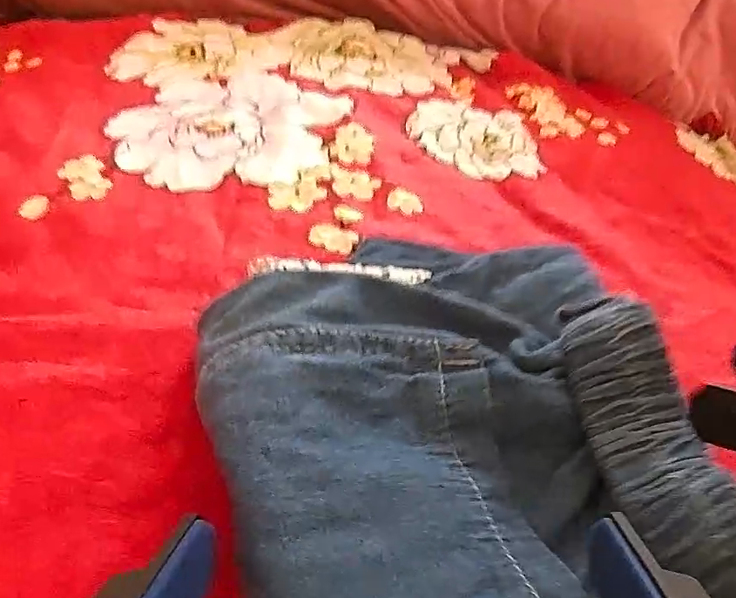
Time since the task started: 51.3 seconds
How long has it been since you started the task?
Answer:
It has been 51.3 seconds since the task started.
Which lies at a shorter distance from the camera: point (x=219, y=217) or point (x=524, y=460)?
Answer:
Point (x=524, y=460).
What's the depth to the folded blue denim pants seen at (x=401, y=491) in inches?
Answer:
About 5.0 inches.
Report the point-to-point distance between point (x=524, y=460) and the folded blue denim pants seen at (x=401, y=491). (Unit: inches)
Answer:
About 1.6 inches.
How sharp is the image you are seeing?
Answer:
Slightly blurry and soft
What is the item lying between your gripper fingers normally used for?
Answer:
It is a garment, normally worn as clothing.
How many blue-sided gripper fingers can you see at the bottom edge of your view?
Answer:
Two
